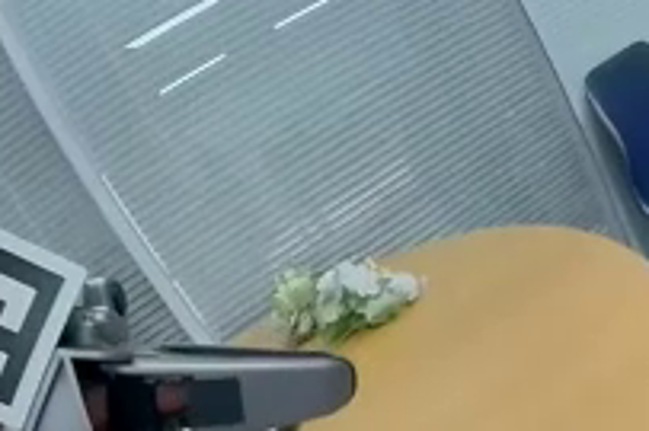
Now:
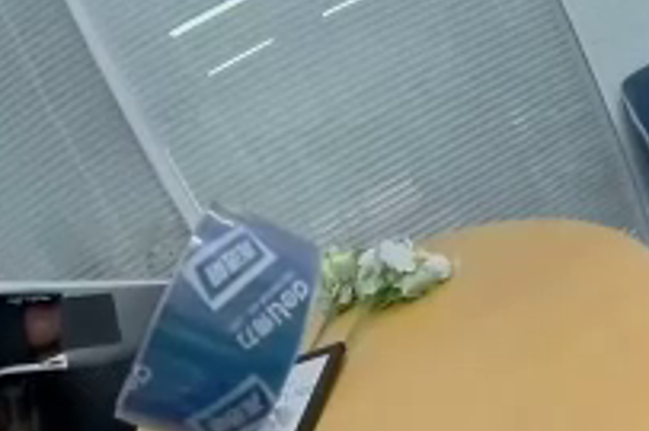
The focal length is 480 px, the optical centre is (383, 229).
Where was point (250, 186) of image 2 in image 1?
[202, 206]
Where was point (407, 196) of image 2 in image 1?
[369, 207]
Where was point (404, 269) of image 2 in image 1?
[367, 293]
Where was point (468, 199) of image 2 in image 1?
[434, 209]
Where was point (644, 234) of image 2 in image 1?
[616, 232]
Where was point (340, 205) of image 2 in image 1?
[299, 221]
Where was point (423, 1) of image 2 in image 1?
[375, 4]
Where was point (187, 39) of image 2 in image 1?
[130, 60]
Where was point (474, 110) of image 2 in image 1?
[435, 115]
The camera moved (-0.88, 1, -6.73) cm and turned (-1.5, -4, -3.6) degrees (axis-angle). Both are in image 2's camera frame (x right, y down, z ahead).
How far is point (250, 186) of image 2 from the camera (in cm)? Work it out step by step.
Same point in image 1: (202, 206)
Lens distortion: small
Without the rotation = (202, 206) rotated by (1.5, 4, 3.6) degrees = (241, 184)
Parallax in x = 241 − 250 = -9 px, too small to triangulate
Estimated depth ≈ 111.2 cm
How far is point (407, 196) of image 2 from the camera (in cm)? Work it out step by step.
Same point in image 1: (369, 207)
Lens distortion: small
Without the rotation = (369, 207) rotated by (1.5, 4, 3.6) degrees = (404, 195)
Parallax in x = 404 − 407 = -3 px, too small to triangulate
Estimated depth ≈ 119.1 cm
